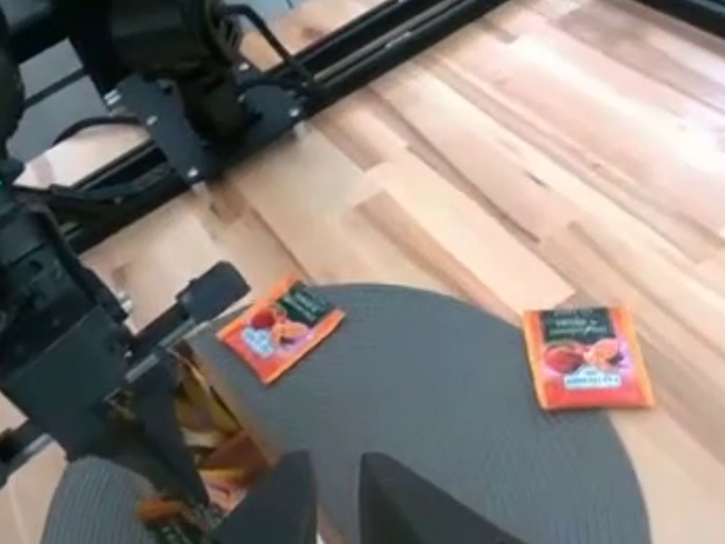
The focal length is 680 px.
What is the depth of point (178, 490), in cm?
36.7
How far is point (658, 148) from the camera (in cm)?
50.1
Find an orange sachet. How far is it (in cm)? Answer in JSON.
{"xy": [586, 363], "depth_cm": 41.7}
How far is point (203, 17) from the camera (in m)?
0.523
